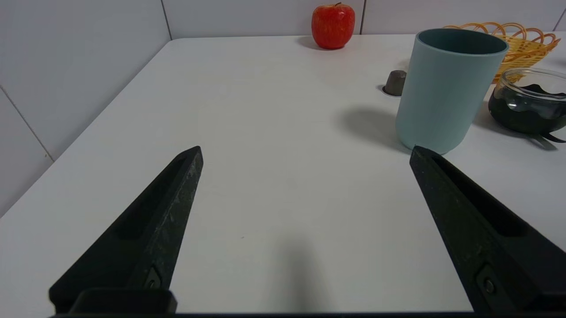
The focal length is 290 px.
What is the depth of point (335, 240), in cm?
21.1
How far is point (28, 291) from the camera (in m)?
0.19
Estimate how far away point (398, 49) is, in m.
0.52
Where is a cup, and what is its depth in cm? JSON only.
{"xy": [449, 91], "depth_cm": 23.2}
